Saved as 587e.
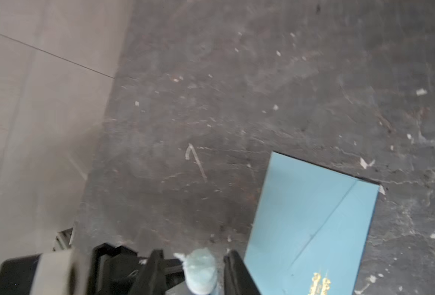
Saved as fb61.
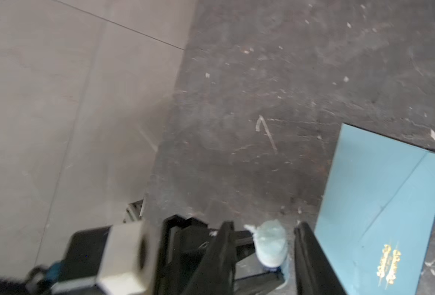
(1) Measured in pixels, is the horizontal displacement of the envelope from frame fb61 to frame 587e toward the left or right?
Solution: left
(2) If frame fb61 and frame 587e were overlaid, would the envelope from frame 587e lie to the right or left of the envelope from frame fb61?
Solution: left
